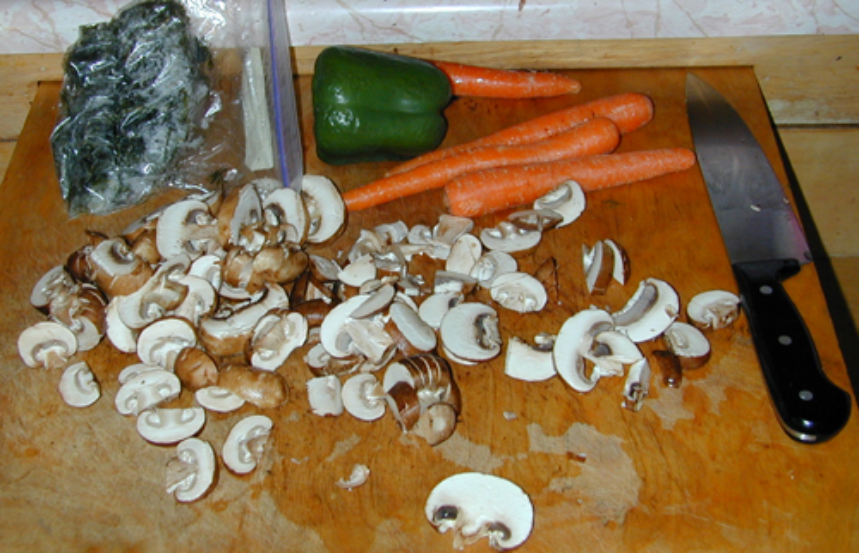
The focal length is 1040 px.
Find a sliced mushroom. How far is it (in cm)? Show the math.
Position in the image: (170, 425)
Edge pixels: (138, 428), (205, 419)
Span in the image = sqrt((205 - 138)^2 + (428 - 419)^2) = 68 px
Real span ≈ 3.9 cm
Distance from the camera = focal length * real span / span in the image = 1040 * 3.9 / 68 = 59.6 cm
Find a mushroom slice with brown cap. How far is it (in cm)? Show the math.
Position in the image: (579, 347)
Edge pixels: (569, 385), (590, 309)
Span in the image = sqrt((590 - 569)^2 + (385 - 309)^2) = 79 px
Real span ≈ 4.6 cm
Distance from the camera = focal length * real span / span in the image = 1040 * 4.6 / 79 = 60.6 cm
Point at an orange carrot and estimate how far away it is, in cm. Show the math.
Position in the image: (488, 158)
Edge pixels: (344, 200), (615, 131)
Span in the image = sqrt((615 - 344)^2 + (200 - 131)^2) = 280 px
Real span ≈ 19.5 cm
Distance from the camera = focal length * real span / span in the image = 1040 * 19.5 / 280 = 72.4 cm
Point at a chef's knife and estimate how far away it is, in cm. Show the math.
Position in the image: (765, 263)
Edge pixels: (693, 74), (820, 438)
Span in the image = sqrt((820 - 693)^2 + (438 - 74)^2) = 386 px
Real span ≈ 24.4 cm
Distance from the camera = focal length * real span / span in the image = 1040 * 24.4 / 386 = 65.7 cm
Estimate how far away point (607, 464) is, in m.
0.59
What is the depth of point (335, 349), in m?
0.62
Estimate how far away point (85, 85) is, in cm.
69.7
